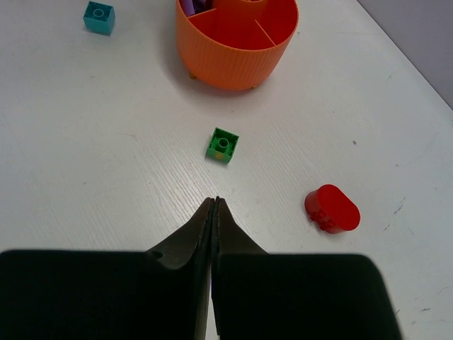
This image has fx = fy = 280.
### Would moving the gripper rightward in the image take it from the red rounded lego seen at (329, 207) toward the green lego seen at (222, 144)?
No.

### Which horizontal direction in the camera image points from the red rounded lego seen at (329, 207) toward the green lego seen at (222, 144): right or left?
Left.

